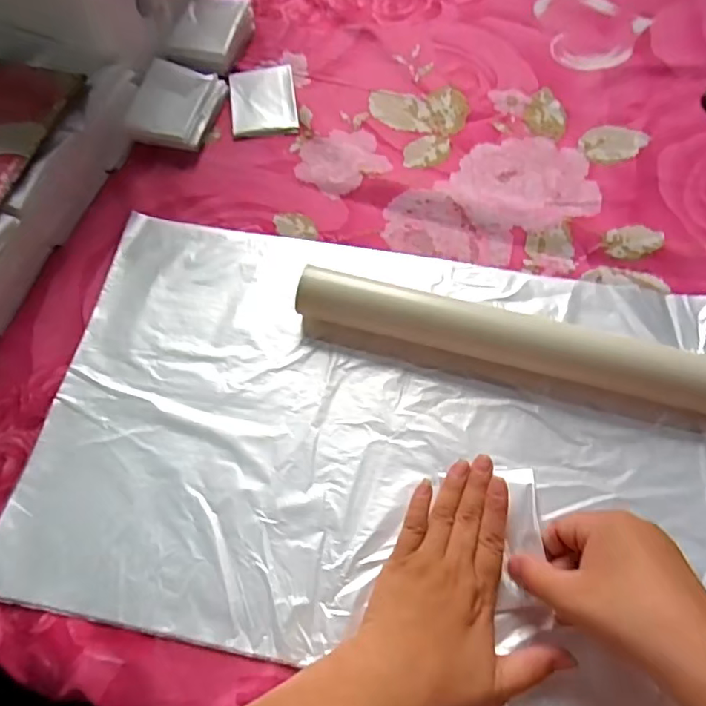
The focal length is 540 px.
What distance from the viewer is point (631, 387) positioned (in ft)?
1.28

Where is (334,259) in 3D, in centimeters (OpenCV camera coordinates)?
(-1.5, -7.7, 44.8)

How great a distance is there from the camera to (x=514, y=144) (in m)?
0.50

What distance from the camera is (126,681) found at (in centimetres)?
32.8

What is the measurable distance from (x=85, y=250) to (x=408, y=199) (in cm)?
28.1

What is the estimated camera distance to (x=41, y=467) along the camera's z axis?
1.242 feet

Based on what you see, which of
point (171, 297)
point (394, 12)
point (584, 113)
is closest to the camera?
point (171, 297)

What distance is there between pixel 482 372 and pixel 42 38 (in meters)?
0.50

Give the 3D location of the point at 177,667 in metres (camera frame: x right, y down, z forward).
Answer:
(-0.107, 0.192, 0.328)

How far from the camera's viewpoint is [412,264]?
0.45 metres

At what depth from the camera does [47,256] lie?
1.490ft

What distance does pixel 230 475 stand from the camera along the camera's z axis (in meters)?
0.37

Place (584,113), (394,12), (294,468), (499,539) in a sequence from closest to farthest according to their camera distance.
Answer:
1. (499,539)
2. (294,468)
3. (584,113)
4. (394,12)

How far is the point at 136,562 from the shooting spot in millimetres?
351

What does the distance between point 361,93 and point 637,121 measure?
26.3cm

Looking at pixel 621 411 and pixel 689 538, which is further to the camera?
pixel 621 411

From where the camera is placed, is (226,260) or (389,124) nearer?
(226,260)

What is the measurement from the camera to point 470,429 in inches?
15.16

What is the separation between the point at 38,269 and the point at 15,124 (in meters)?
0.12

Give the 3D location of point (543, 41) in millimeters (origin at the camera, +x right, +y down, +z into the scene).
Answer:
(197, -321, 555)

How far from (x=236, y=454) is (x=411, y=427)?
0.13 m

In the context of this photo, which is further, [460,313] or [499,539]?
[460,313]

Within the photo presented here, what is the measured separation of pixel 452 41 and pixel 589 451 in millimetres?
439
